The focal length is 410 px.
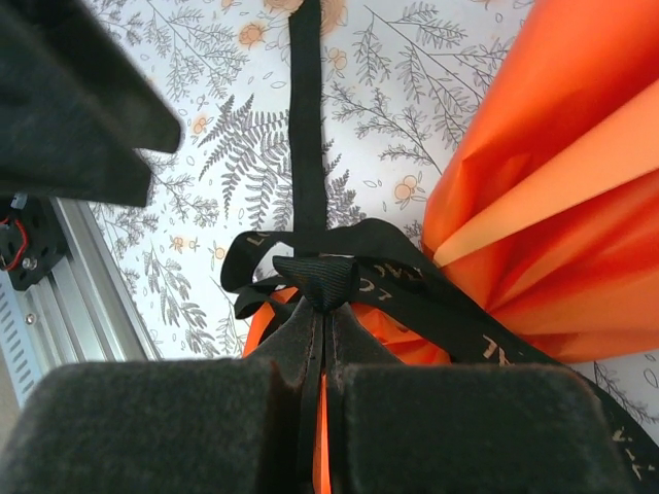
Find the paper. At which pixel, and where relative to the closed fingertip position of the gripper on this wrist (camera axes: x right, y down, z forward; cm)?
(556, 196), offset (8.2, -3.7, -0.5)

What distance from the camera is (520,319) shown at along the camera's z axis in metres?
0.171

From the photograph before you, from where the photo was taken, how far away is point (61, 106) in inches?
3.87

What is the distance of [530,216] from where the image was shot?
5.88 inches

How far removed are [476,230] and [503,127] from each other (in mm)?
42

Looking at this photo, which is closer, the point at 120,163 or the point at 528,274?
the point at 120,163

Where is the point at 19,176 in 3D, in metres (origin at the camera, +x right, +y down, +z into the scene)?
(-0.080, -0.018, 0.102)

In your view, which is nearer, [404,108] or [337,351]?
[337,351]

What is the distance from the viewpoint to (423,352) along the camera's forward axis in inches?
7.36

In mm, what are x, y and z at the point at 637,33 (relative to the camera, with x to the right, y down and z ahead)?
(110, -77, 145)

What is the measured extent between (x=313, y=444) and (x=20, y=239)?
431mm

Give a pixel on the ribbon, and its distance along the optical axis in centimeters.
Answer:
(326, 280), 11.3 centimeters

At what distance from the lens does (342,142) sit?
0.888 feet

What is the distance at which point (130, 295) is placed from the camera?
32.9cm

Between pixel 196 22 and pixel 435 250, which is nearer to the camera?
pixel 435 250

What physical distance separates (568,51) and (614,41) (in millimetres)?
15

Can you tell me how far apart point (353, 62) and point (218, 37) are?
12.9 centimetres

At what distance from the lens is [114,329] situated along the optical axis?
0.330 m

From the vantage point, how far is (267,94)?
0.302m
